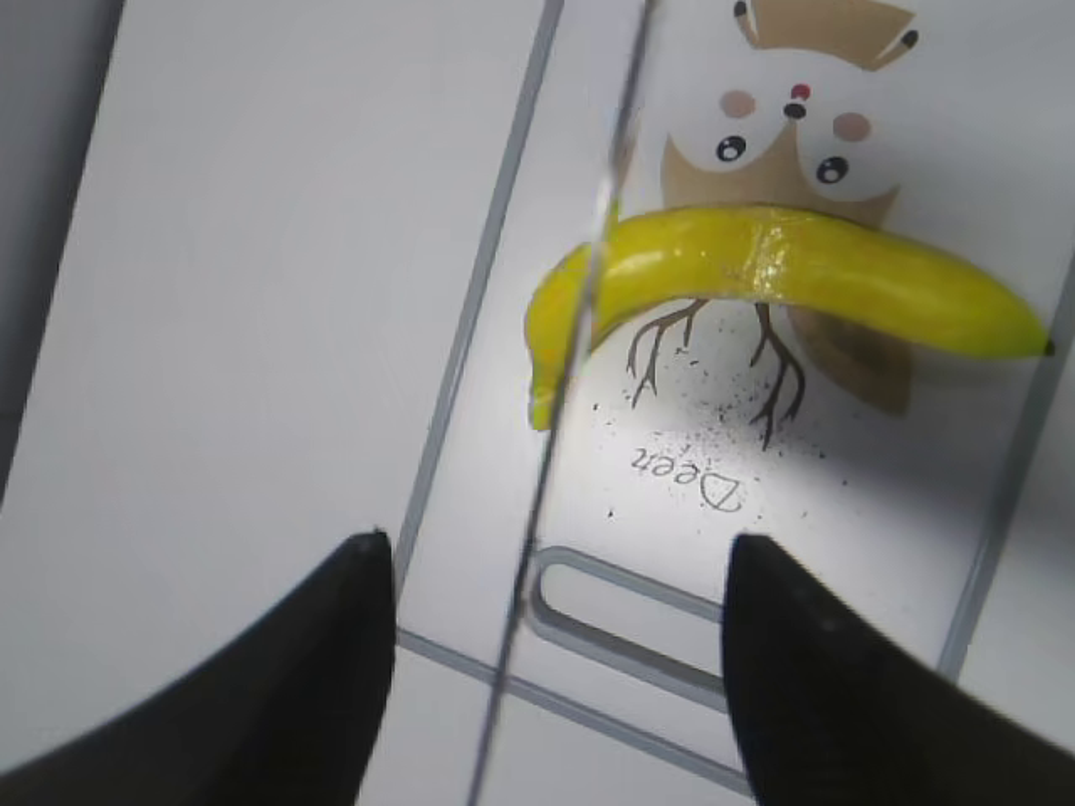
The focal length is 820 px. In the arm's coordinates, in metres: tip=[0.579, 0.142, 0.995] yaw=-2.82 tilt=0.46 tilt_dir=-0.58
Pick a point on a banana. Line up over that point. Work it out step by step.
Banana: pixel (790, 277)
Going straight down, the gripper lands at: (708, 460)
Gap right in the picture ≈ 0.030 m
Gap up in the picture ≈ 0.068 m
Picture right, in the arm's axes = (cos(yaw), sin(yaw)) = (cos(-2.82), sin(-2.82)) = (-0.949, -0.316)
Picture up, in the arm's axes = (-sin(yaw), cos(yaw)) = (0.316, -0.949)
Move = gap right × picture right + gap up × picture up = 0.030 × (-0.949, -0.316) + 0.068 × (0.316, -0.949) = (-0.007, -0.074) m
Target = tip + move = (0.579, 0.142) + (-0.007, -0.074) = (0.572, 0.068) m
Length of the move = √((-0.007)² + (-0.074)²) = 0.074 m
Lined up to begin with (within 0.02 m)? 0.074 ≥ 0.02, so no
